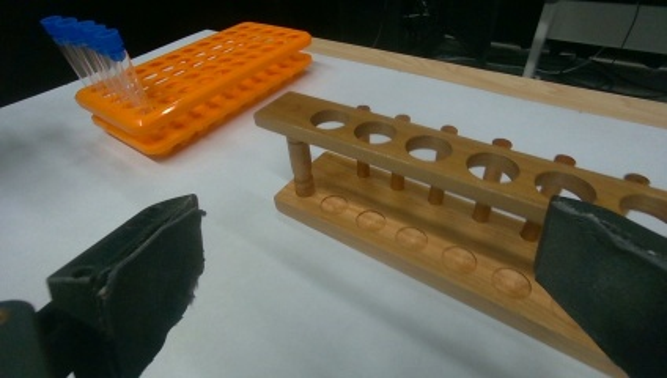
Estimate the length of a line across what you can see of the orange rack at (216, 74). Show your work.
Real size ≈ 23.9 cm
Edges: (106, 129), (308, 45)
Size in the image = √((308 - 106)² + (129 - 45)²) = 219 px
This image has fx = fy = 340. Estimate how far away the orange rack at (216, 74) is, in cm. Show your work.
Distance from the camera = focal length · real size / size in the image = 340 · 23.9 / 219 = 37.1 cm
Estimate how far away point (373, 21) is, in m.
1.492
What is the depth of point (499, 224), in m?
0.220
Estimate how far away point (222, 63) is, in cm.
37.2
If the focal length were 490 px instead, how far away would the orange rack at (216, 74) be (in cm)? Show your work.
Distance from the camera = focal length · real size / size in the image = 490 · 23.9 / 219 = 53.5 cm
